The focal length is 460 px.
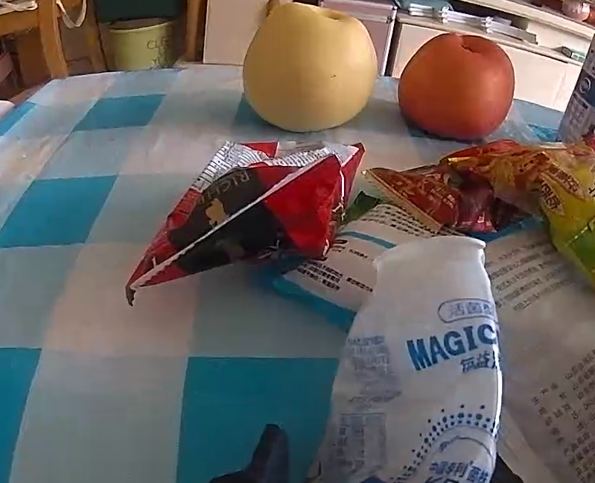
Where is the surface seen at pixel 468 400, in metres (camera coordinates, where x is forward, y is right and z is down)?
(0.081, 0.033, 0.031)

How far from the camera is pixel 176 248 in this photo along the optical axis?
0.144m

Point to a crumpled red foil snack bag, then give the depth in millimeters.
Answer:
(246,214), 140 millimeters

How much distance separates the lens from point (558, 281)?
0.138 m

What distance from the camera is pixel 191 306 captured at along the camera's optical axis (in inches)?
6.47

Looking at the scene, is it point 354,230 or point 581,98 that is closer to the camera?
point 354,230

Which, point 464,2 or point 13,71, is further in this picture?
point 13,71

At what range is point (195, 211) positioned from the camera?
0.485 ft

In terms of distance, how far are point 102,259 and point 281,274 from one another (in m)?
0.078

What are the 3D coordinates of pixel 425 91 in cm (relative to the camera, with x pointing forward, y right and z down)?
(26.8, 7.6, -9.6)

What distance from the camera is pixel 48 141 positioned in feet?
0.867

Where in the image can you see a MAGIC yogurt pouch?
(418,430)

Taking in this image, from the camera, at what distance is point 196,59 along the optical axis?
1318mm

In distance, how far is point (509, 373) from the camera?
11.7 centimetres

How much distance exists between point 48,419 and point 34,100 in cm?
29.3

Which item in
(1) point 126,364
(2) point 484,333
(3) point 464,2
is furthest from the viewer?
(3) point 464,2

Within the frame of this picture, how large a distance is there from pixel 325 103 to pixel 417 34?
1.135 metres

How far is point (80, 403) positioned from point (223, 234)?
72mm

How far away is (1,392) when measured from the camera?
0.426ft
